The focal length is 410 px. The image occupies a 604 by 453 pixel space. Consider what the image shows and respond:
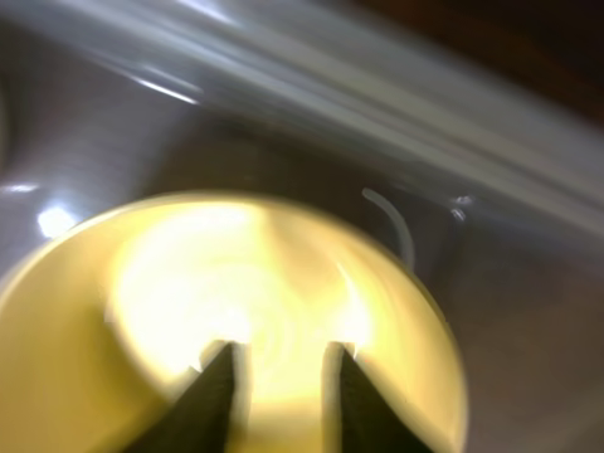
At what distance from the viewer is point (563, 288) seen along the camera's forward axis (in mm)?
157

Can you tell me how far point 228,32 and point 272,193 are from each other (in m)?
0.051

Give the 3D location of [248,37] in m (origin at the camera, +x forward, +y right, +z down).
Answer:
(0.122, -0.016, -0.057)

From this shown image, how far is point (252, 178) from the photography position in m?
0.134

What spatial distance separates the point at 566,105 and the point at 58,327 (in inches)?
7.05

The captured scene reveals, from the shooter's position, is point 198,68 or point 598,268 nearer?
point 198,68

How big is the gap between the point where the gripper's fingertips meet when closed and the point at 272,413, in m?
0.068

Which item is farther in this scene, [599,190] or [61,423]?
[599,190]

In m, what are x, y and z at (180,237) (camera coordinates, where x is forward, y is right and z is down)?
(0.128, -0.039, 0.003)

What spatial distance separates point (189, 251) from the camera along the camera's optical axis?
130mm

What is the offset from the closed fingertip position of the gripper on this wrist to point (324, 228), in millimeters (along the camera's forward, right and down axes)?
(39, 12, -34)

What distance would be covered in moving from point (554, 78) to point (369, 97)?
0.198 feet

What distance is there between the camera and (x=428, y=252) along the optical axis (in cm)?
14.7

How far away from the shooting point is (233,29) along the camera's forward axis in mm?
121

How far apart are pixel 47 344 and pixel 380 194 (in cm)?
11.7

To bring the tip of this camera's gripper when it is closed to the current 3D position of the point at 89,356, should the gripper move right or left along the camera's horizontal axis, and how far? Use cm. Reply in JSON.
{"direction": "left", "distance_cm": 6.5}

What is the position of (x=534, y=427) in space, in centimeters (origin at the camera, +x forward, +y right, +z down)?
(17.5, 9.7, 8.4)

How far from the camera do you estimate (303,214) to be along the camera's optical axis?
5.27 inches

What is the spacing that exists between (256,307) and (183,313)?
0.025 m

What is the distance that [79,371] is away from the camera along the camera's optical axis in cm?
12.9

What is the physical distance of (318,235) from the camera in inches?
5.25

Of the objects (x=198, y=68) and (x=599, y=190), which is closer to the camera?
(x=198, y=68)

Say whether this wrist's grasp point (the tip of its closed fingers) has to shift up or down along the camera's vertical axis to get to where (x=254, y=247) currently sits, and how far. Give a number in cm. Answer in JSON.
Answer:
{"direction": "up", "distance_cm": 2.8}

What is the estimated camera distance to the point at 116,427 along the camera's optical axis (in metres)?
0.135
